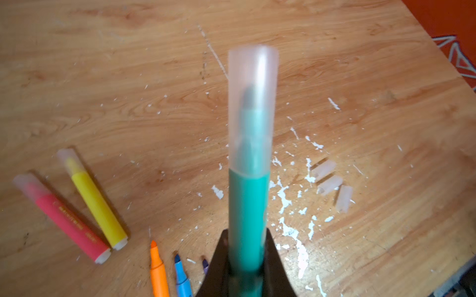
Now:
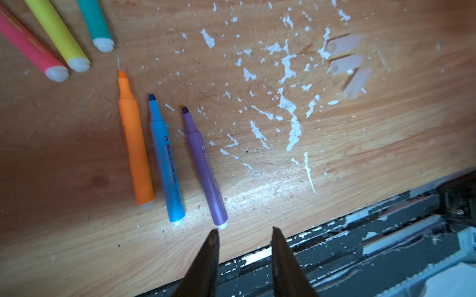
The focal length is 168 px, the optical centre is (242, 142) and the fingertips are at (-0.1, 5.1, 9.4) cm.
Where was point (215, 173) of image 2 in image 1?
out of view
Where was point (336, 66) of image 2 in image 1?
[322, 189]
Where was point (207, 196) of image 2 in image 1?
out of view
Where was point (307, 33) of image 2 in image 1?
[293, 166]
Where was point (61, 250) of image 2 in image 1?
out of view
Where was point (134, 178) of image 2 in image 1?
out of view
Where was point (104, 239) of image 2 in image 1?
out of view
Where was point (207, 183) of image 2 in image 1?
out of view
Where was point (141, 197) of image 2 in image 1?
out of view
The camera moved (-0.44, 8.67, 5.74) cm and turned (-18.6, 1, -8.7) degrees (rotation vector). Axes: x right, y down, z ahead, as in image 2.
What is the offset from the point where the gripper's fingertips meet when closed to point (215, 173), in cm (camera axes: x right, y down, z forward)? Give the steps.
Match in image 1: out of view, so can't triangulate
Depth by eye ~ 18.6 cm
Right of the camera ~ -2.9 cm
Down from the camera ~ 3.2 cm
Offset = (right, down, depth) - fingertips = (-2.9, 3.2, 18.6) - (-0.1, 5.1, 9.4) = (-2.8, -1.9, 9.2) cm
Between the fingers? no
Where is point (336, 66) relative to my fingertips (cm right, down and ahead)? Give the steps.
Match in image 1: (322, 189)
Lens distortion: small, but non-square pixels can throw off triangulation
Depth by eye ~ 20.5 cm
Right of the camera ~ 11.5 cm
Down from the camera ~ -8.7 cm
Offset = (right, down, depth) - fingertips = (11.5, -8.7, 20.5) - (-0.1, 5.1, 9.4) = (11.6, -13.8, 11.1) cm
Between the fingers? no
